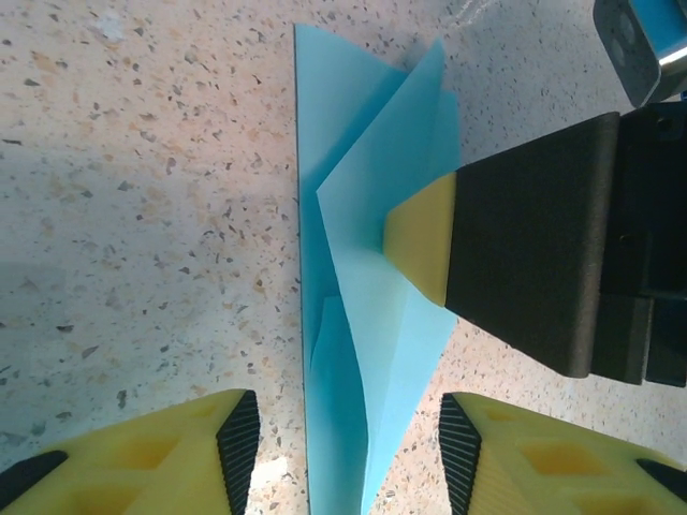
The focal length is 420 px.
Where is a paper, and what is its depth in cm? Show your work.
Pixel: (378, 126)
Edges: (376, 59), (385, 476)
Apparent span = √((385 - 376)² + (476 - 59)²) = 417 px
Physical span ≈ 16.4 cm
Distance = focal length × physical span / apparent span = 420 × 16.4 / 417 = 16.5 cm
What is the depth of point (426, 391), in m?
0.174
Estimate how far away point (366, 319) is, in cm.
15.5
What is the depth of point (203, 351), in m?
0.117
